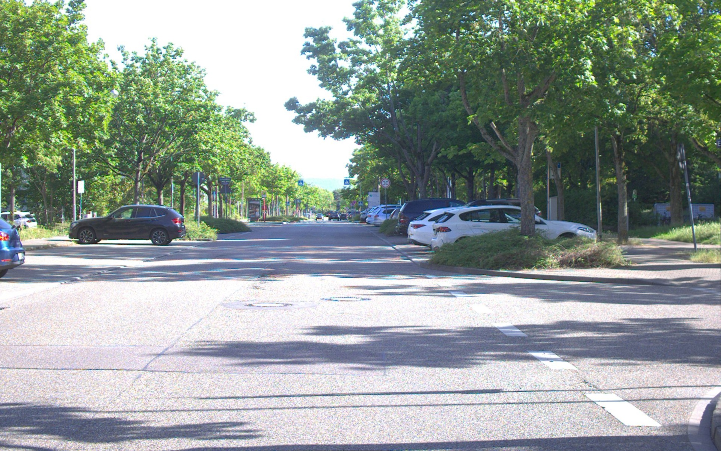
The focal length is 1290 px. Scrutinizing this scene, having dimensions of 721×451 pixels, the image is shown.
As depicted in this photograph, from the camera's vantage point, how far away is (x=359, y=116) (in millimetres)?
64549

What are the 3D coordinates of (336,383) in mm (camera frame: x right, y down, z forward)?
(-182, 1369, 10912)

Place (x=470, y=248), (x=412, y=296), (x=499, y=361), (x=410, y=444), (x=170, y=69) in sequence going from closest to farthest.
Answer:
(x=410, y=444), (x=499, y=361), (x=412, y=296), (x=470, y=248), (x=170, y=69)

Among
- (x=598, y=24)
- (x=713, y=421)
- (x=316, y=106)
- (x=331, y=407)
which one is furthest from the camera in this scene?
(x=316, y=106)

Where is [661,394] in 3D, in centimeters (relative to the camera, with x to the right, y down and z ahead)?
(245, 139, 1041)

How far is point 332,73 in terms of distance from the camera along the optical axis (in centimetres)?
6459

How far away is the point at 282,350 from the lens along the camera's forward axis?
1333cm

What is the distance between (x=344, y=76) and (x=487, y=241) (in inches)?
1412

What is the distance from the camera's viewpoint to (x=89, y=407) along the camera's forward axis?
31.3 feet

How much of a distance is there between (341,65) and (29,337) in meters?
53.3

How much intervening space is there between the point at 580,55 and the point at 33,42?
27850mm

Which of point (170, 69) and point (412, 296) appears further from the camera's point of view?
point (170, 69)

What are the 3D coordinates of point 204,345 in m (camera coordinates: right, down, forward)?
(-1.63, 1.31, 13.69)

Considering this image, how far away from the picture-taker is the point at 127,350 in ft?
42.9

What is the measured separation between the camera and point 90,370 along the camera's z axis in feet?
38.6

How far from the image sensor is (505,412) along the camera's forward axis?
9.38 meters

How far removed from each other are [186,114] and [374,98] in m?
15.9

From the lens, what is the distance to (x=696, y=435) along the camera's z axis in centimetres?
846

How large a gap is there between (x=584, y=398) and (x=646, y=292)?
1364 cm

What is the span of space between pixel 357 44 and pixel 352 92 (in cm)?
262

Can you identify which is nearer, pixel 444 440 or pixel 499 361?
pixel 444 440

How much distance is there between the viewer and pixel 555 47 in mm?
28359
